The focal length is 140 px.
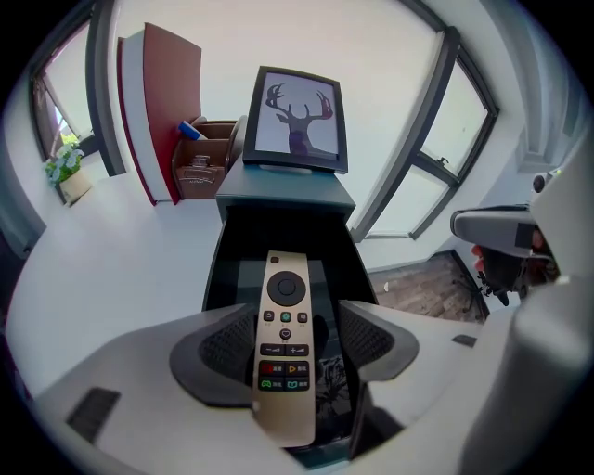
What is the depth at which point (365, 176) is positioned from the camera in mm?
814

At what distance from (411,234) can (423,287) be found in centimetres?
65.9

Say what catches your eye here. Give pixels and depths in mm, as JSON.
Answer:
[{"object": "slim gold remote control", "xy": [284, 343], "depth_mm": 81}]

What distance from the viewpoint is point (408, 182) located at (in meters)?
0.863

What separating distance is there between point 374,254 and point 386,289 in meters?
0.323

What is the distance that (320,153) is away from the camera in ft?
0.618

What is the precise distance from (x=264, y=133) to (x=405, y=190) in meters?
1.187

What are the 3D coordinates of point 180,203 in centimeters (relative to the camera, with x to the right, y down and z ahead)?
(-20.1, -5.6, 19.6)

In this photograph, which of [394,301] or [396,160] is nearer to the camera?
[396,160]

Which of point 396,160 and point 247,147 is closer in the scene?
point 247,147

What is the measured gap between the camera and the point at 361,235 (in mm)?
1125

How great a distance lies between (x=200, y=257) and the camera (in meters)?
0.144

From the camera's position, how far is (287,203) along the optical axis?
0.139m

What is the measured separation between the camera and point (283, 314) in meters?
0.096

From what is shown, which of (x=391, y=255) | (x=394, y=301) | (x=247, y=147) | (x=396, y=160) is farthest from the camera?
(x=391, y=255)

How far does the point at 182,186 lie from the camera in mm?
185

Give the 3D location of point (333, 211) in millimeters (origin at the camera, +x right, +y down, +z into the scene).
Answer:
(40, -28, 152)

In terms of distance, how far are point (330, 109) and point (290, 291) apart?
27.8 centimetres
